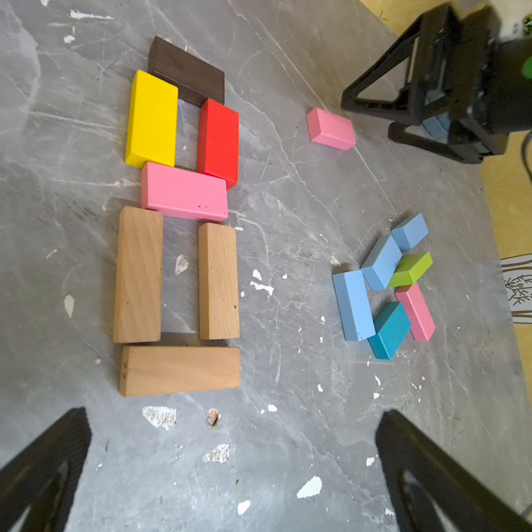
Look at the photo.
move to the pink bar seen at (179, 193) in tool frame:
Left: 3 centimetres, then up: 3 centimetres, then forward: 13 centimetres.
hand move to the red block seen at (218, 119):
Left: 1 centimetre, then up: 7 centimetres, then forward: 19 centimetres.
the light blue block seen at (351, 292) distance along gripper axis:
17 centimetres.
remaining gripper advance to the green block seen at (416, 263):
23 centimetres.
